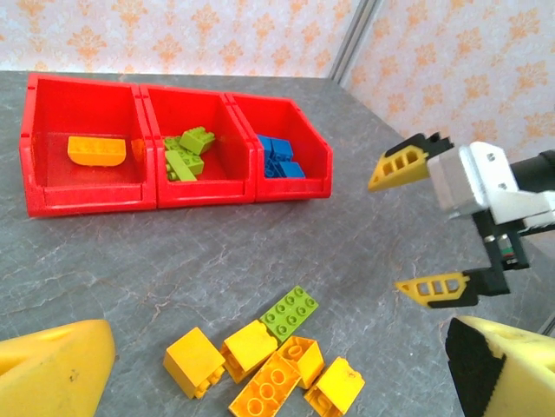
Operator: distance from camera to the single orange brick at (x=95, y=149)?
Robot: 415 mm
Operator: From the camera, how far is the spot at pixel (x=133, y=389)?
Robot: 273 mm
Operator: Which object lies further away from the lens, the blue bricks at (x=279, y=157) or the spot at pixel (x=225, y=299)?
Robot: the blue bricks at (x=279, y=157)
Operator: Which is farther from the spot the photo was taken from, the spot at pixel (x=118, y=307) or the spot at pixel (x=432, y=130)?
Robot: the spot at pixel (x=432, y=130)
Operator: How far off is the single orange brick at (x=95, y=149) from the blue bricks at (x=279, y=157)?
Robot: 252 mm
Operator: Does the spot at pixel (x=266, y=212) appear closer to the camera than the spot at pixel (x=205, y=332) in this picture?
Robot: nope
Operator: How far from the spot at pixel (x=133, y=389) is the spot at pixel (x=432, y=130)?
Robot: 789 mm
Operator: Less than 36 mm from the camera: is that where the spot at pixel (x=536, y=350) is?
Robot: nope
